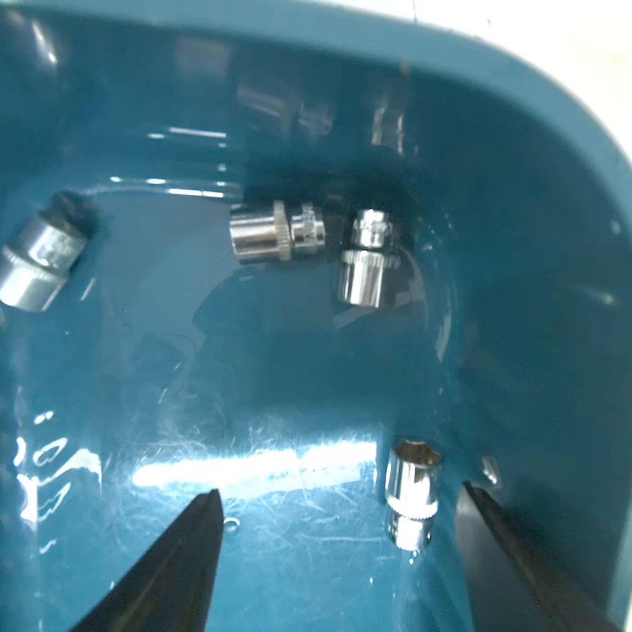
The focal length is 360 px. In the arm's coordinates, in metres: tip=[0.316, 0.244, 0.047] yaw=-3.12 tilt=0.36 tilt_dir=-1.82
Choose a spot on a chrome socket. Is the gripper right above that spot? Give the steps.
Chrome socket: at (413, 462)
Where the gripper would land: (329, 455)
Error right in the picture ~ 0.026 m
Error up in the picture ~ 0.003 m
Picture right, in the arm's axes = (cos(yaw), sin(yaw)) = (cos(-3.12), sin(-3.12)) = (-1.000, -0.022)
Picture up, in the arm's axes = (-sin(yaw), cos(yaw)) = (0.022, -1.000)
Move = error right * picture right + error up * picture up = 0.026 * (-1.000, -0.022) + 0.003 * (0.022, -1.000) = (-0.026, -0.004) m
New position = tip + move = (0.316, 0.244) + (-0.026, -0.004) = (0.290, 0.240) m
Length of the move = sqrt((-0.026)**2 + (-0.004)**2) = 0.026 m
Lined up (within 0.02 m)? 0.026 >= 0.02, so no
